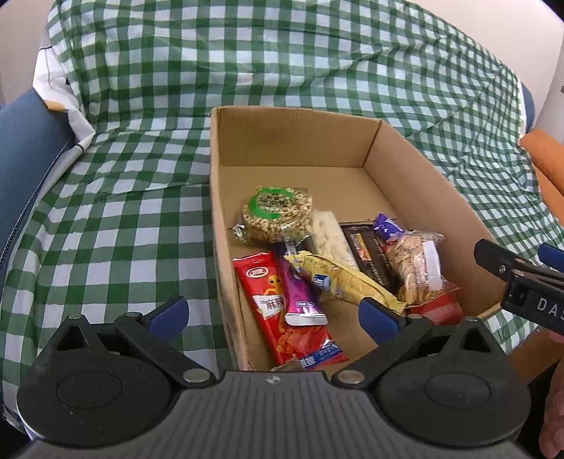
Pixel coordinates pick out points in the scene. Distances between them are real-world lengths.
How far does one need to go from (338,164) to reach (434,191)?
183mm

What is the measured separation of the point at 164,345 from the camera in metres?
0.07

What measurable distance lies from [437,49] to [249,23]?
56.9cm

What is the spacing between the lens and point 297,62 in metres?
0.51

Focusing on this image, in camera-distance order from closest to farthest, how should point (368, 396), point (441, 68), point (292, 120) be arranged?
point (368, 396) < point (292, 120) < point (441, 68)

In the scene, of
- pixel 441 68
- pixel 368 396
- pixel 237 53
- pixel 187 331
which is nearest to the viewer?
pixel 368 396

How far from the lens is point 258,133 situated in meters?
0.37

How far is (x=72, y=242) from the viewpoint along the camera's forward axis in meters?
0.29

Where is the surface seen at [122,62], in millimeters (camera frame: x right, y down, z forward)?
(-324, -367, 393)

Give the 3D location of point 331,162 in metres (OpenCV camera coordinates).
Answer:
(0.097, -0.126, 0.435)

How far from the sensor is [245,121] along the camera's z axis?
0.35 meters

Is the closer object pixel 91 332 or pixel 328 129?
pixel 91 332

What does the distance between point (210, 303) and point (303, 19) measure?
2.016 feet

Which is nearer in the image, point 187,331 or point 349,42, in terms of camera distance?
point 187,331

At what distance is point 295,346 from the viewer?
21.2 centimetres

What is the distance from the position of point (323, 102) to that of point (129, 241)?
513 millimetres

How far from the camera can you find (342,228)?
321 millimetres

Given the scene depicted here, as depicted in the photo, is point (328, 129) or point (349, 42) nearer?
point (328, 129)

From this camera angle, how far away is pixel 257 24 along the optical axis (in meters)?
0.45

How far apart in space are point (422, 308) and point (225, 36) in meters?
0.61

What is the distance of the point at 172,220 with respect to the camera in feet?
1.14

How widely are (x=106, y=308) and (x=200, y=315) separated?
0.369ft

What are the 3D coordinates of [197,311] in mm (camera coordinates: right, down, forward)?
(-83, 81, 265)
